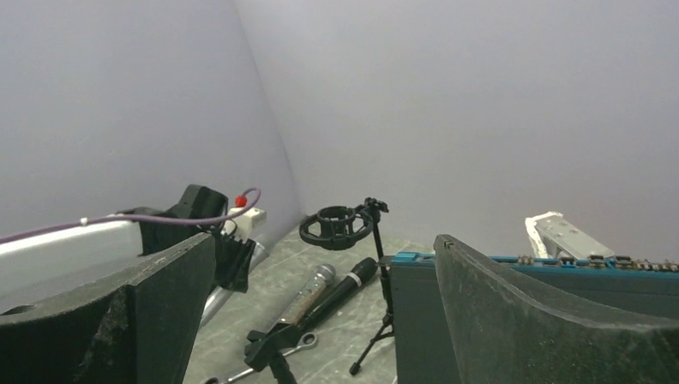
**Question:** How far away from the viewer does pixel (311, 287) sit (inches)?
**Answer:** 32.3

**Question:** Tell me if pixel (140, 154) is nearer to the camera than 40 in. Reply YES or NO.
**Answer:** YES.

**Question:** How far into the scene is pixel (374, 40), counting from the camera (inches)?
**Answer:** 29.3

